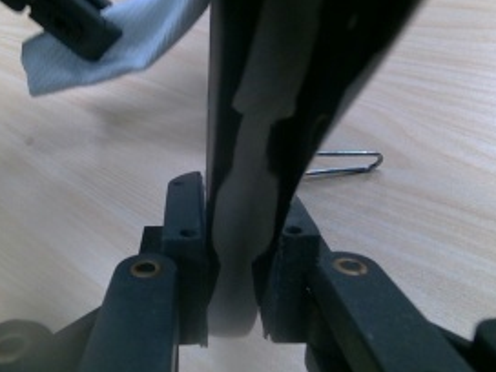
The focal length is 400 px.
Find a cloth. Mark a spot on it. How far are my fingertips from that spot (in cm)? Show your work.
Where the fingertips would meet: pixel (222, 205), depth ≈ 11.2 cm
Cloth: pixel (161, 11), depth ≈ 19.7 cm
Ahead = object depth - fingertip depth = 19.7 - 11.2 = 8.5 cm
Right of the fingertips ≈ -2.3 cm
Down from the fingertips ≈ -9.1 cm
Straight-line distance = sqrt(ahead^2 + right^2 + down^2) = sqrt(8.5^2 + (-2.3)^2 + (-9.1)^2) = 12.7 cm
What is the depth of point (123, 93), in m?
0.27
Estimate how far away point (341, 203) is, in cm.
19.0
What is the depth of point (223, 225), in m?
0.07
